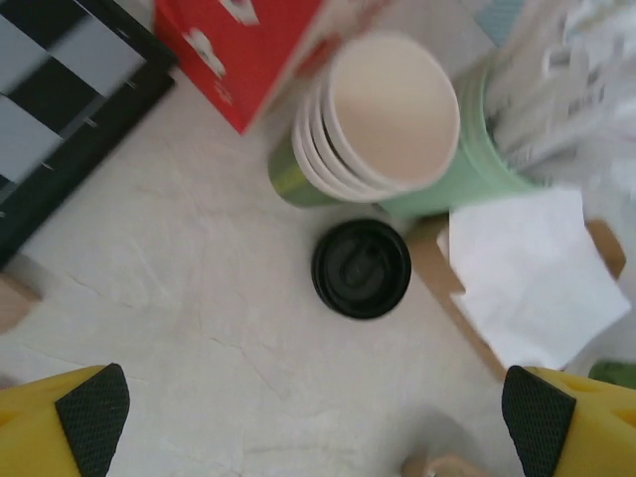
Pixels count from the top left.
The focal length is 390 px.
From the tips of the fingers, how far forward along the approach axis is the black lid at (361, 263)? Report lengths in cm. Approx. 24.4 centimetres.
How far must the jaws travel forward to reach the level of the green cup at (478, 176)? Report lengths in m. It's 0.195 metres.
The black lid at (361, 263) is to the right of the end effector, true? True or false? True.
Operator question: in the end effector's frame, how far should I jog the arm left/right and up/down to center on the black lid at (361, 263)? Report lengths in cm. To center the black lid at (361, 263) on the tool axis, the gripper moves 4.5 centimetres to the right and 10.4 centimetres down.
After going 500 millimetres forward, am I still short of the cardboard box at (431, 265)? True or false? False.
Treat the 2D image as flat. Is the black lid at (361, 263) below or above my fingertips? In the 2D image, the black lid at (361, 263) is above the fingertips.
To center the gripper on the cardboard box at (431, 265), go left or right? I'd say right.
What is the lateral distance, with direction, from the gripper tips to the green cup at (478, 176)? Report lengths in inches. My estimate is 4.5 inches to the right.
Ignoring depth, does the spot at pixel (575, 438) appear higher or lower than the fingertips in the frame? In the frame, the spot at pixel (575, 438) appears lower than the fingertips.
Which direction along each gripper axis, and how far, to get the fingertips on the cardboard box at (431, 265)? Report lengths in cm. The gripper should go 11.5 centimetres to the right, 11.6 centimetres down and 26.0 centimetres forward.
